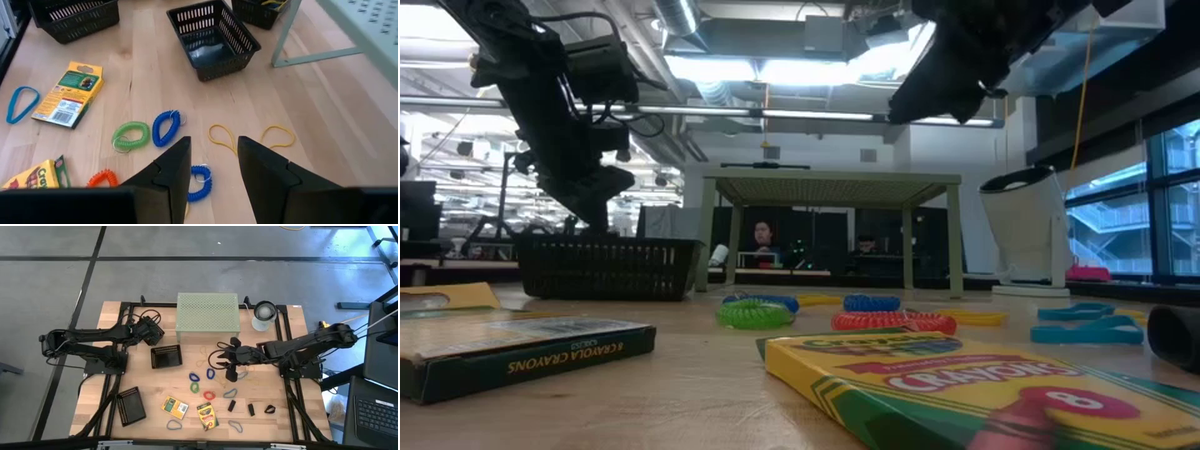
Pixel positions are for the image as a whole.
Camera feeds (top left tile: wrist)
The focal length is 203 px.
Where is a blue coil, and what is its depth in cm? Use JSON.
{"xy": [165, 126], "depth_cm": 30.2}
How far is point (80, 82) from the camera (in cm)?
33.7
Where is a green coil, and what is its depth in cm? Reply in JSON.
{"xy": [131, 134], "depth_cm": 29.7}
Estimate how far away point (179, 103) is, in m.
0.32
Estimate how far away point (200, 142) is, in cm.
28.7
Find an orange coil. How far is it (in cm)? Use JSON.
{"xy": [103, 178], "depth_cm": 26.0}
